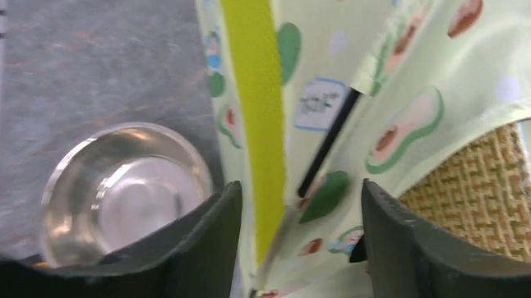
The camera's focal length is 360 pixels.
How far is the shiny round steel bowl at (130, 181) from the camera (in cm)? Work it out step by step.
Actual size ≈ 14.3 cm
Edges: (41, 227), (192, 147)
Size in the image = √((192 - 41)² + (227 - 147)²) = 171 px
Distance = focal length · actual size / size in the image = 360 · 14.3 / 171 = 30.1 cm
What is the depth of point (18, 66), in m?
0.359
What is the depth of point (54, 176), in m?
0.297
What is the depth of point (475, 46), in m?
0.142
